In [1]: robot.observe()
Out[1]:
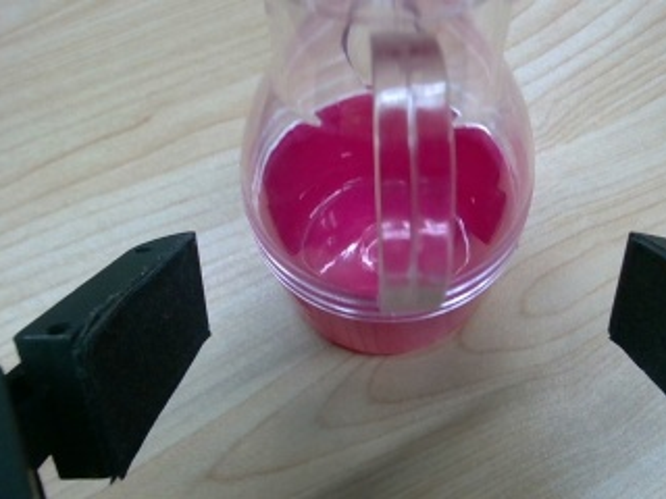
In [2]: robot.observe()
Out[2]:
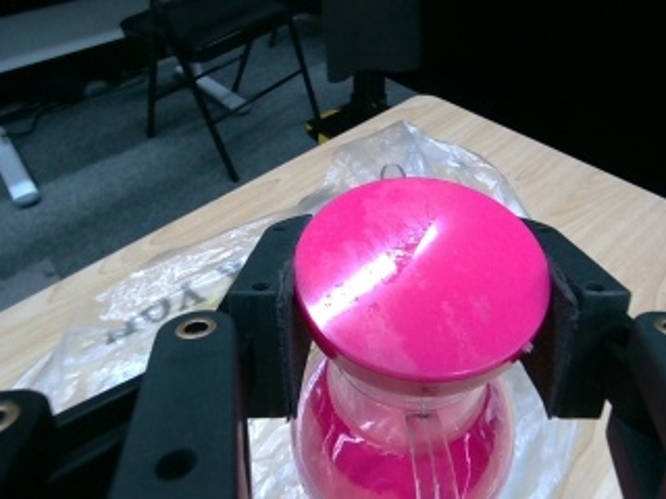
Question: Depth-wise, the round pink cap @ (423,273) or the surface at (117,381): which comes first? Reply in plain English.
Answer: In the comparison between the round pink cap @ (423,273) and the surface at (117,381), the closer to the camera is the round pink cap @ (423,273).

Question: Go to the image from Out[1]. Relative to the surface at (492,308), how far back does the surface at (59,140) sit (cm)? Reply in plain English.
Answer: Depth-wise, the surface at (59,140) exceeds the surface at (492,308) by 4 centimetres.

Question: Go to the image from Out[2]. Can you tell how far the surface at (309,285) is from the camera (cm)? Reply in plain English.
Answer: The camera depth at the surface at (309,285) is 8 centimetres.

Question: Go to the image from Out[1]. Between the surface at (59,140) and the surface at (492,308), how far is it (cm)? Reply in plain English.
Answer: The surface at (492,308) and the surface at (59,140) sit about 17 centimetres from each other.

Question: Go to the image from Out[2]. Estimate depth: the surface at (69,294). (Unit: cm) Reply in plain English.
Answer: Along the camera's viewing axis, the surface at (69,294) is 39 centimetres out.

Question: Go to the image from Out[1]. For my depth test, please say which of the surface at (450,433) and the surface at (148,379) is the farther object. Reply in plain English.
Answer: As for the surface at (450,433) and the surface at (148,379), the farther away is the surface at (450,433).

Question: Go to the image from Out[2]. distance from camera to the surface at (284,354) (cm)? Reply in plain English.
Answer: Seen from the camera, the surface at (284,354) lies at a depth of 8 centimetres.

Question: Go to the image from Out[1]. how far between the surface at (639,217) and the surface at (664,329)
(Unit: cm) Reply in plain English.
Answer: Going straight from the surface at (639,217) to the surface at (664,329) covers 8 centimetres.

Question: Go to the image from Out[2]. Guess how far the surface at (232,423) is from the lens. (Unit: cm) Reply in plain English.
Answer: The surface at (232,423) is at a depth of 6 centimetres.

